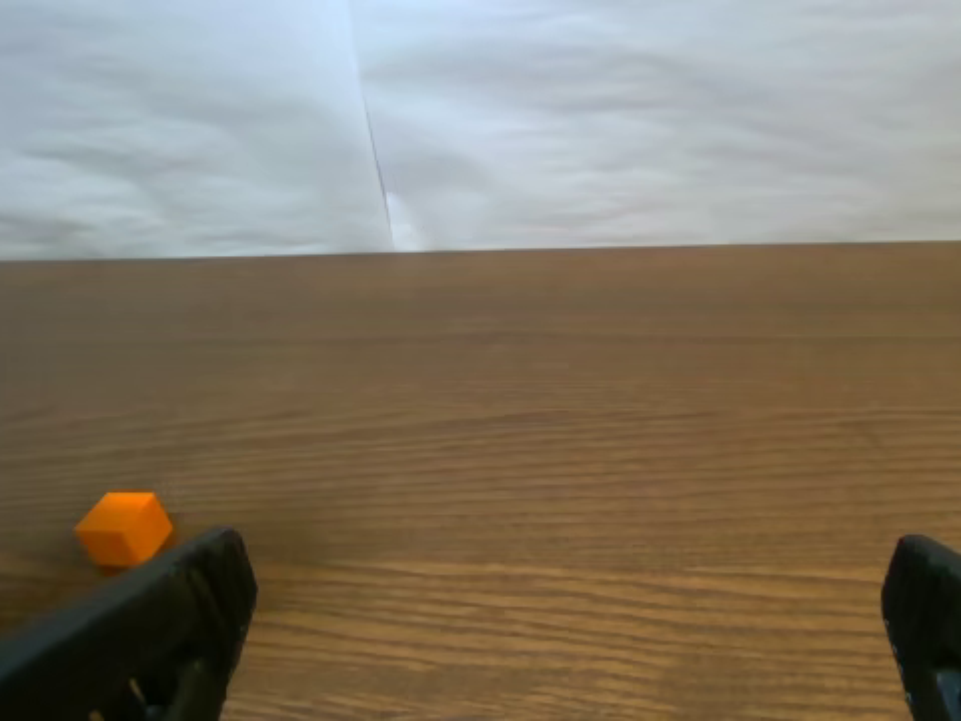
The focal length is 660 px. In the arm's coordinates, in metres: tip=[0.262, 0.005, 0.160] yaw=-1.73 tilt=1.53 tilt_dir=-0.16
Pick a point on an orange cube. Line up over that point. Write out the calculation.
Orange cube: pixel (125, 527)
Going straight down, the gripper lands: below the image
Offset right in the image ≈ -0.227 m
Offset up in the image ≈ 0.160 m
Image right, in the arm's axes = (cos(yaw), sin(yaw)) = (cos(-1.73), sin(-1.73)) = (-0.159, -0.987)
Image up, in the arm's axes = (-sin(yaw), cos(yaw)) = (0.987, -0.159)
Move = offset right × image right + offset up × image up = -0.227 × (-0.159, -0.987) + 0.160 × (0.987, -0.159) = (0.194, 0.199) m
New position = tip + move = (0.262, 0.005) + (0.194, 0.199) = (0.456, 0.204) m
Length of the move = √(0.194² + 0.199²) = 0.278 m
Lined up already (within 0.02 m)? 0.278 ≥ 0.02, so no
